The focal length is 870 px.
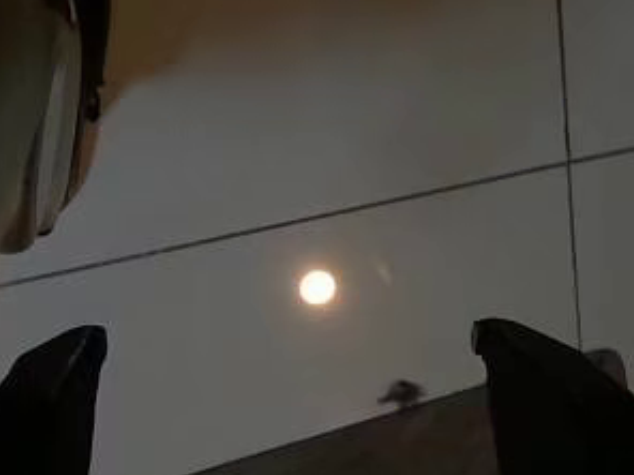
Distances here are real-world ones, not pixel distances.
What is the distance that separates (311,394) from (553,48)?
0.315 m

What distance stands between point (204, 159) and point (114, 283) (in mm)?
115

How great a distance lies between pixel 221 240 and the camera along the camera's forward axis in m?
0.627

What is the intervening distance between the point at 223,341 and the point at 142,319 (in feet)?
0.212

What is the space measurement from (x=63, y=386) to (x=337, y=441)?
63.9 cm

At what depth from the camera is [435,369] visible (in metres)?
0.697

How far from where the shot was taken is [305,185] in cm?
62.3

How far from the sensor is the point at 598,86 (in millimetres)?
639

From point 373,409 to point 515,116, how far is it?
254 millimetres

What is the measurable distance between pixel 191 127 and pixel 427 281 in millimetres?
216

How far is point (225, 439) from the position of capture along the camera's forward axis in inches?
27.08

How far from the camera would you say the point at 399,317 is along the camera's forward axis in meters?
0.676

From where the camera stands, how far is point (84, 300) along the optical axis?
0.624 m

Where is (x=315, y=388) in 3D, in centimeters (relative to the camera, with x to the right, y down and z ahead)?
(-0.2, 11.8, 68.6)

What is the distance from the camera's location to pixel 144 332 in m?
0.643

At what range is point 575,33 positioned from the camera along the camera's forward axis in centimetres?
62.1

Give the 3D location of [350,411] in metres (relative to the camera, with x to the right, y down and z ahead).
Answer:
(0.025, 0.139, 0.699)

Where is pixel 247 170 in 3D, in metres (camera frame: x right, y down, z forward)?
(-0.051, -0.049, 0.611)
